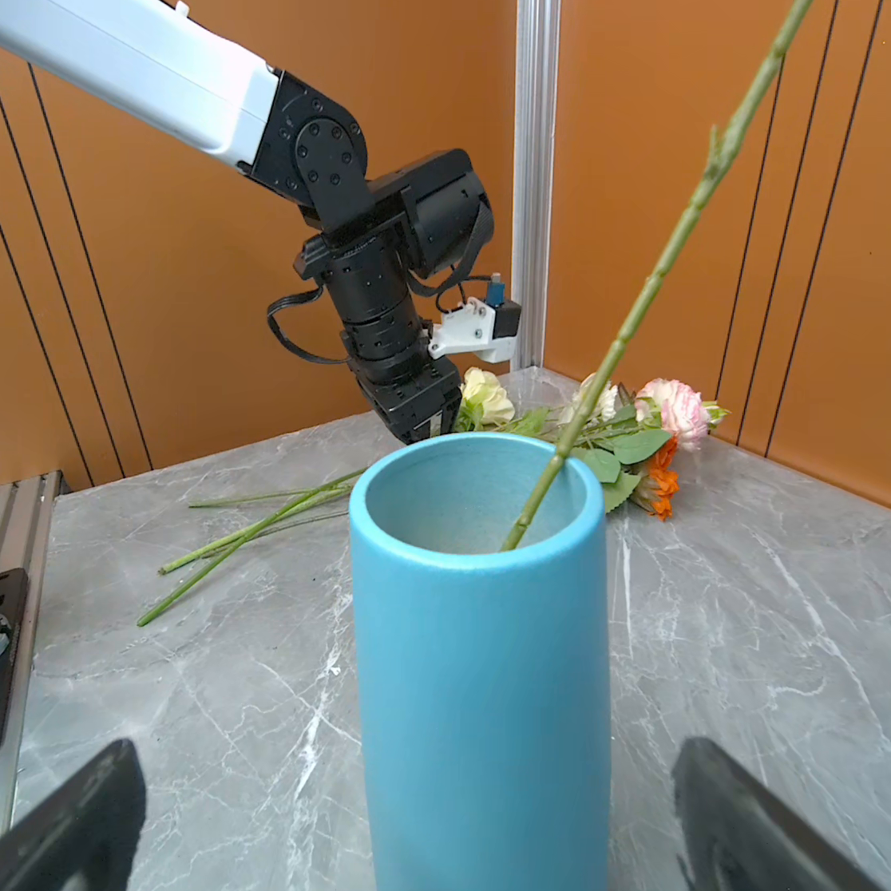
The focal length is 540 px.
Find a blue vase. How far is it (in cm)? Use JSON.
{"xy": [482, 631], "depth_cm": 12.8}
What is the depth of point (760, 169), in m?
0.56
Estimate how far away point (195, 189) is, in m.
0.64
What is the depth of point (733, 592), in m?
0.42
